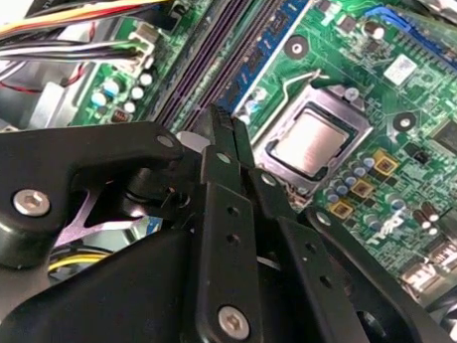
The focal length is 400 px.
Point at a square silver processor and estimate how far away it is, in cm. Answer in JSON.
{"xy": [313, 140], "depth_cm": 21.5}
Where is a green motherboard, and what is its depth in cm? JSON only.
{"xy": [432, 139], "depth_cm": 21.8}
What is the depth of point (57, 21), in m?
0.144
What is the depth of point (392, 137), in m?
0.219
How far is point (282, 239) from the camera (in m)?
0.098
